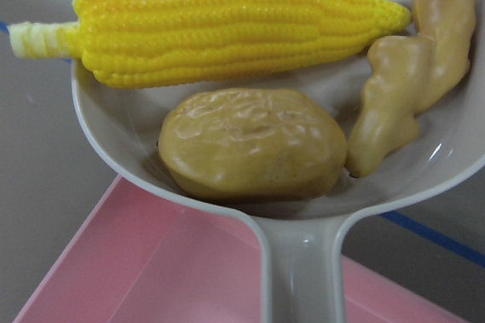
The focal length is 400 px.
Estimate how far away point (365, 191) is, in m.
0.21
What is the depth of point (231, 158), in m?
0.17
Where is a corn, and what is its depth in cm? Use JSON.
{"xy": [142, 34], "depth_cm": 17.3}
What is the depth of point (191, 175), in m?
0.17
